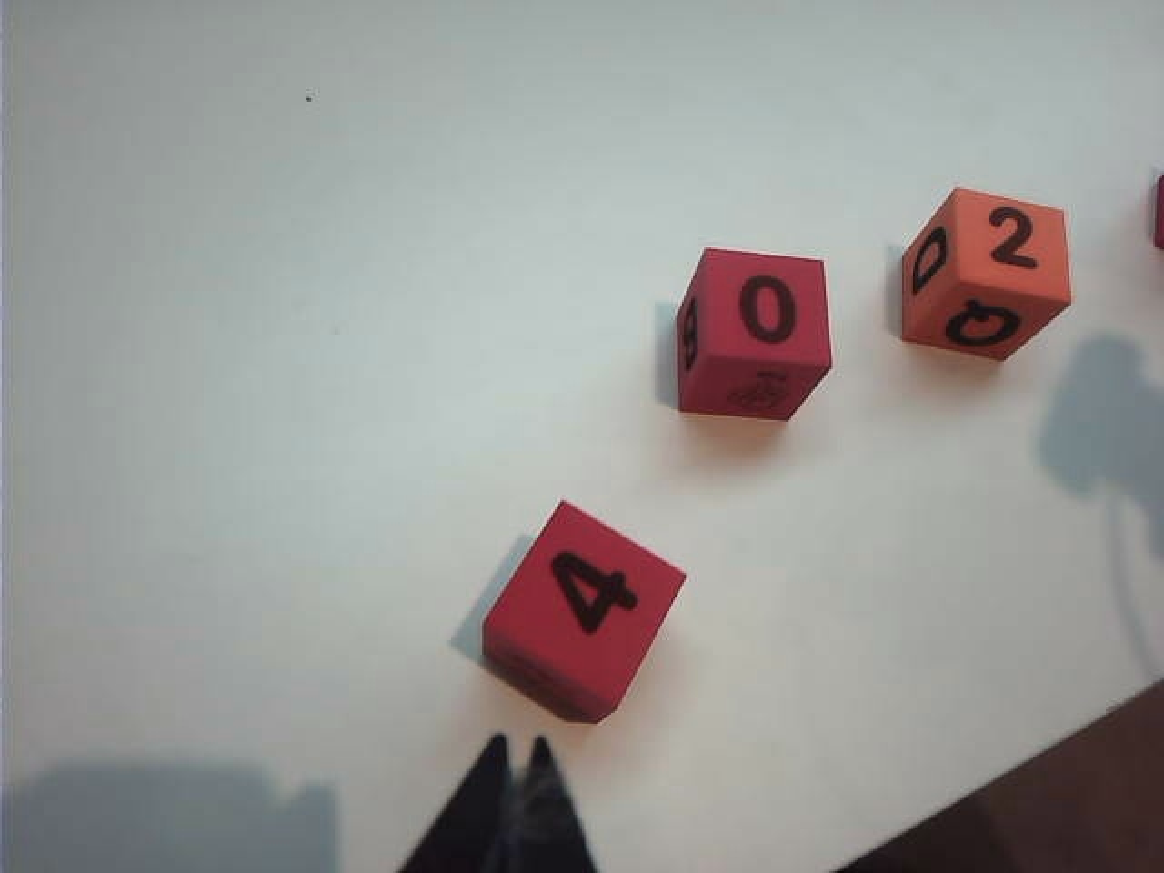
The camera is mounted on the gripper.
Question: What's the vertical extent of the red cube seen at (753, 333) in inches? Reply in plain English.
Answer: It stands 2.0 inches high.

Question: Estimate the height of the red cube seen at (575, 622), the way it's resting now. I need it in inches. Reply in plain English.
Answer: I'd say 2.0 inches.

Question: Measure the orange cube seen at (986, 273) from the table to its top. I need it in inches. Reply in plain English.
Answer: It stands 2.0 inches high.

